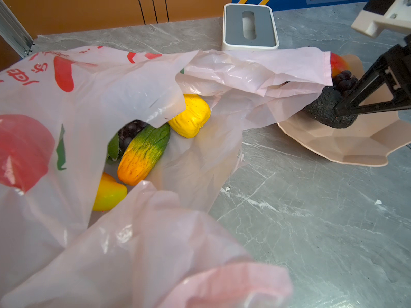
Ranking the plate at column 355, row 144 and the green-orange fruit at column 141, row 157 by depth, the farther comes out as the plate.
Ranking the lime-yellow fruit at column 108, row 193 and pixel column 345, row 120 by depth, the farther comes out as pixel column 345, row 120.
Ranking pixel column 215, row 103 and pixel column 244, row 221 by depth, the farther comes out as pixel column 215, row 103.
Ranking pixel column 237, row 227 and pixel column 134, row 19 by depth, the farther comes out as pixel column 134, row 19.
